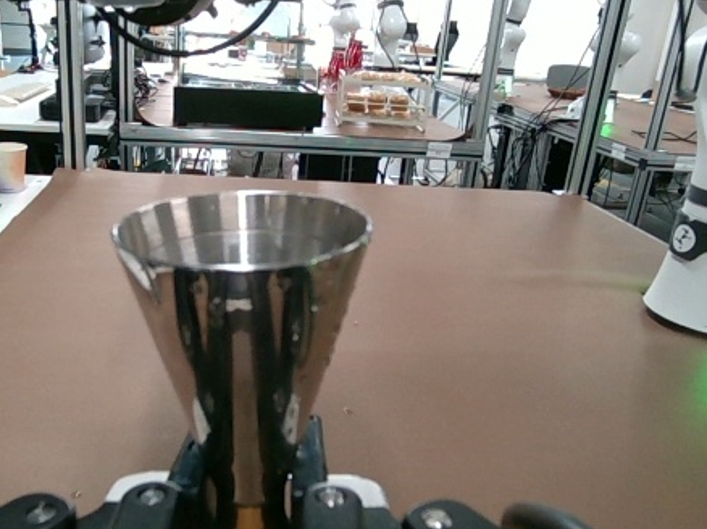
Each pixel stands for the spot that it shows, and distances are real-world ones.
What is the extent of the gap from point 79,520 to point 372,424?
0.50 meters

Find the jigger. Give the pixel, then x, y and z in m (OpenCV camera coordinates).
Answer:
(244, 302), at (-0.018, 0.006, 0.104)

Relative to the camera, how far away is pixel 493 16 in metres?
2.00

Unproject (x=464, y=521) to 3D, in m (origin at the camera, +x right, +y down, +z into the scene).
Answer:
(0.019, 0.045, 0.114)

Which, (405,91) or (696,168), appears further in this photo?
(405,91)

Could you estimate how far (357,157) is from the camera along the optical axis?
2167 millimetres

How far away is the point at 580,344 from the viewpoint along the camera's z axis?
0.81 meters

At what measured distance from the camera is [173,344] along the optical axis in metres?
0.11

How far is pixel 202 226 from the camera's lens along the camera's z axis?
14.1cm

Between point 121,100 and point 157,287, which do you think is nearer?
point 157,287

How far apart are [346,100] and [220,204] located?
2.15 meters

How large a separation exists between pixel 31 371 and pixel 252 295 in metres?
0.60

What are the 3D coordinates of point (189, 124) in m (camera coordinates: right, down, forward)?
(-0.523, -0.445, 1.939)

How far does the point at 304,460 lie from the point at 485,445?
490 millimetres

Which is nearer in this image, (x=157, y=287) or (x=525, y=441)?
(x=157, y=287)

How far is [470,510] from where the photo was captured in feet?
0.40

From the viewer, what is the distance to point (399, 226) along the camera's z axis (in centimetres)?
118.2

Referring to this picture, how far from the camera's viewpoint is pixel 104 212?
107.6 cm
